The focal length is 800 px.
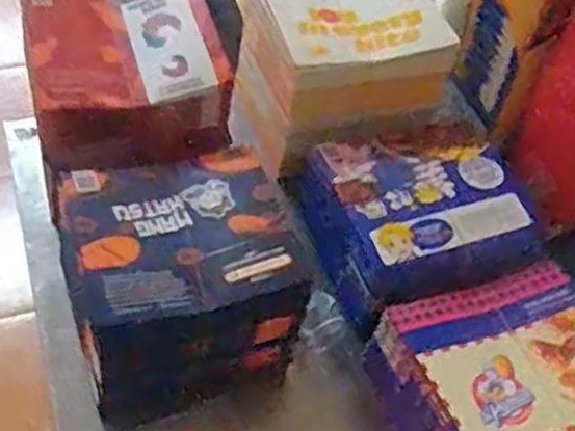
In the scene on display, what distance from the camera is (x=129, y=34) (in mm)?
741

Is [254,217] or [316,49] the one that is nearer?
[254,217]

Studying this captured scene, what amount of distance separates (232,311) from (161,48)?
26.4cm

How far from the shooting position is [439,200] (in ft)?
2.405

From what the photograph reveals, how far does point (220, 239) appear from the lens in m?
0.659

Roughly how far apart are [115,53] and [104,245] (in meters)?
0.196

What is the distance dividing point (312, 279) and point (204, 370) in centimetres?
11.7

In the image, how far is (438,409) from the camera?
62.1 cm

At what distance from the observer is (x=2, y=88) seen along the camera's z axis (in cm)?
209.8

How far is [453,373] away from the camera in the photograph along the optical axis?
637 mm

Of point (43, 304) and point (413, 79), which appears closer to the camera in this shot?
point (43, 304)

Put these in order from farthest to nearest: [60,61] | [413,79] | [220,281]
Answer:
[413,79] → [60,61] → [220,281]

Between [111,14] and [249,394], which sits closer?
[249,394]

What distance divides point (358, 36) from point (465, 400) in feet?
1.251

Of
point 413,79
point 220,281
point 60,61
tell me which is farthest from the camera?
point 413,79

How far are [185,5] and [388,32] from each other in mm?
201

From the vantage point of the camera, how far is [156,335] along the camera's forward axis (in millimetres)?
634

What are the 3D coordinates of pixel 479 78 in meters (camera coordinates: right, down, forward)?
(0.202, -0.144, 0.844)

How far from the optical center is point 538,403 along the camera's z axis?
0.628m

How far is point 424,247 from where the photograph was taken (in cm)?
70.7

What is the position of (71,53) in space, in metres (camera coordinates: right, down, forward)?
(-0.195, -0.146, 0.721)

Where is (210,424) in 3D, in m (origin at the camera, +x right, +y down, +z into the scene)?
(-0.064, 0.172, 0.663)

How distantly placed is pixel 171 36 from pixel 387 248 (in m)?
0.289
